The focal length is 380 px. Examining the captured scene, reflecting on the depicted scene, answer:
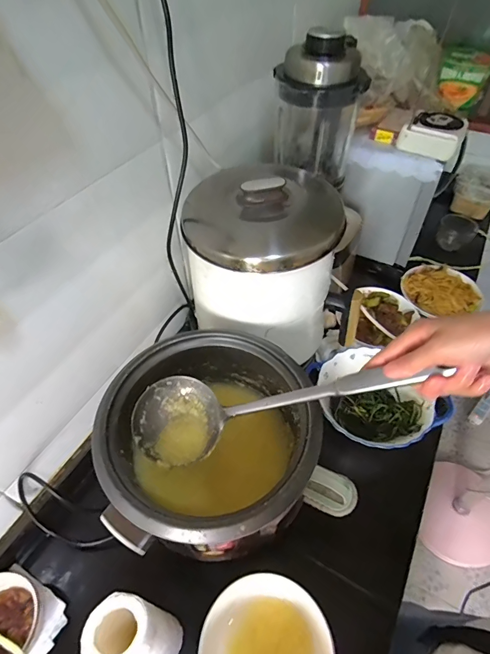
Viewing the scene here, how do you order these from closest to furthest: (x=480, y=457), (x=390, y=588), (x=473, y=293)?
(x=390, y=588) → (x=473, y=293) → (x=480, y=457)

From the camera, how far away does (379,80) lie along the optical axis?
2.791 ft

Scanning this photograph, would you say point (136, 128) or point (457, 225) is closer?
point (136, 128)

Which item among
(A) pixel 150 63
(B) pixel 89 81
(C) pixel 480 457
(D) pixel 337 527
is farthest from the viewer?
(C) pixel 480 457

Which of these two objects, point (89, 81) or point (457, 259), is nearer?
point (89, 81)

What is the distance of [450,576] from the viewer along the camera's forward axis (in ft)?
4.168

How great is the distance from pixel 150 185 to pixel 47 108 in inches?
8.40

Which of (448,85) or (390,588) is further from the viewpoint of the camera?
(448,85)

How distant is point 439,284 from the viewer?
0.930m

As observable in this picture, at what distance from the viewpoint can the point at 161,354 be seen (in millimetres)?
533

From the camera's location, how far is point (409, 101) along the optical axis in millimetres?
970

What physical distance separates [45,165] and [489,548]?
164.9 cm

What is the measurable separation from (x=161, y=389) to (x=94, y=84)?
0.370 meters

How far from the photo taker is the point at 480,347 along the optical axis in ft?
1.008

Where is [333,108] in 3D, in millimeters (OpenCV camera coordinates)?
(150, -372, 650)

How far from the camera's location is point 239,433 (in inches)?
25.81

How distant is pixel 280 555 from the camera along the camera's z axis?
1.854ft

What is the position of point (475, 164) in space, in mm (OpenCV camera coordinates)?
(802, -566, 1327)

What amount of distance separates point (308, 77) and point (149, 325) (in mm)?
491

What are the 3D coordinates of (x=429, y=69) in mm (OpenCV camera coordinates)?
(430, -603, 891)

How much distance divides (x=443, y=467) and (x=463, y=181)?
1023 millimetres

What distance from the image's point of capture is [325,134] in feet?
2.147

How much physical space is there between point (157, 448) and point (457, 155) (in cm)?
131.1
